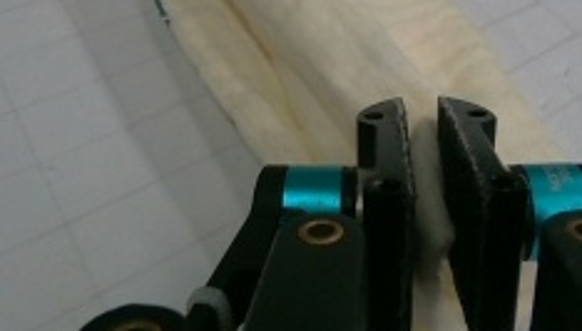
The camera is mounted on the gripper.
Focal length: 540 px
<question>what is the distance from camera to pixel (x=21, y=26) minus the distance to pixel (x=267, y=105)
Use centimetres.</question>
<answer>3.3</answer>
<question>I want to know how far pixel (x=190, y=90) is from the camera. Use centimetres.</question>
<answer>15.3</answer>
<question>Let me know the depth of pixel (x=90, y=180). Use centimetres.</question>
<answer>13.8</answer>
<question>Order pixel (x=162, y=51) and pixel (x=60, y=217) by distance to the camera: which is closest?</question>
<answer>pixel (x=60, y=217)</answer>
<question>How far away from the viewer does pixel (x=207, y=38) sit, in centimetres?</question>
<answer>15.2</answer>
